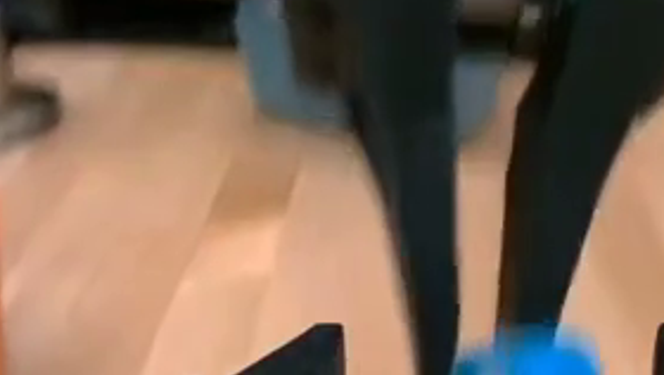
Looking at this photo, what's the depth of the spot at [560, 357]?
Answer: It's roughly 5in from the lens.
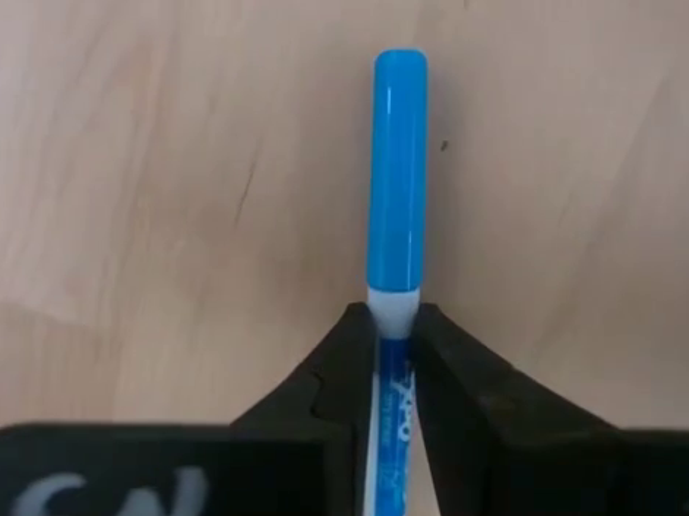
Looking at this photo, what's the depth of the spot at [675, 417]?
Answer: It's roughly 4in from the lens.
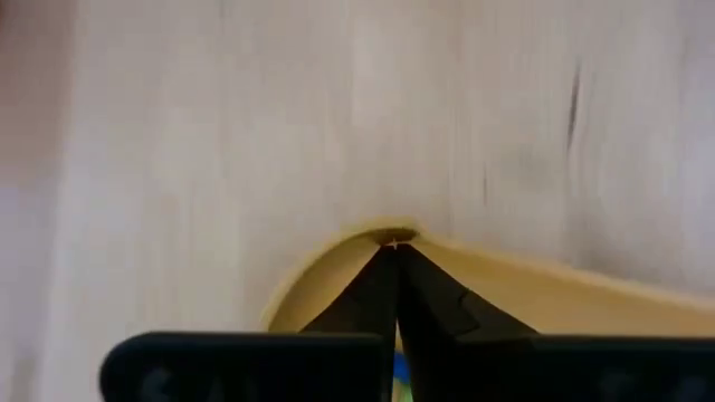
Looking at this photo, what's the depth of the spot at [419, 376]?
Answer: It's roughly 3in from the lens.
